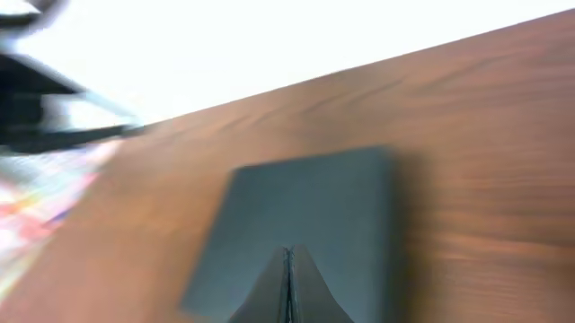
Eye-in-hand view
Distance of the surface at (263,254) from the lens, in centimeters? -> Estimated at 27.5 centimeters.
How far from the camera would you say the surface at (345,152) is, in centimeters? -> That's 30.8 centimeters.
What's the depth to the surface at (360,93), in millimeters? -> Roughly 490 millimeters from the viewpoint.
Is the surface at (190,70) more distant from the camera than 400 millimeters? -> yes
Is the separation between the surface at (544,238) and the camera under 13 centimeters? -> no
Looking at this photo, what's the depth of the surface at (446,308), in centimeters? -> Its depth is about 25.3 centimeters.
